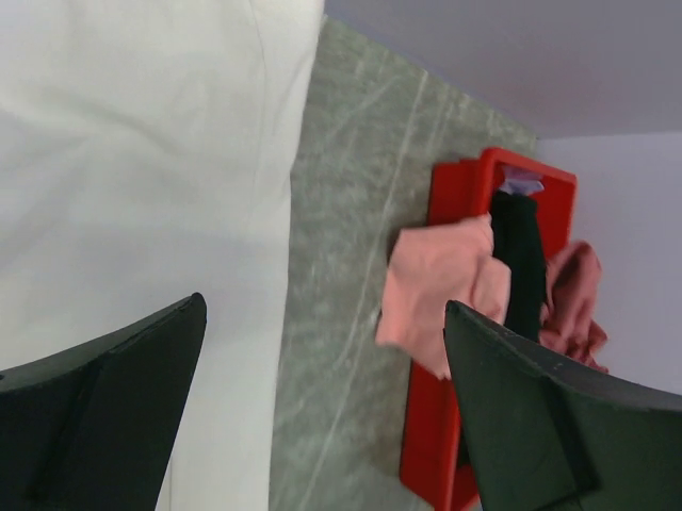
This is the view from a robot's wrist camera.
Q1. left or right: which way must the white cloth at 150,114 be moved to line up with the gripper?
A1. right

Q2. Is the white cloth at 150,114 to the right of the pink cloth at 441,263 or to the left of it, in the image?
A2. left

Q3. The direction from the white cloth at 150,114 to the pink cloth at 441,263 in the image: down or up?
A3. down

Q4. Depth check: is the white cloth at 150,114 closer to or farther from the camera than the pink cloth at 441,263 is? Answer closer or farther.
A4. closer

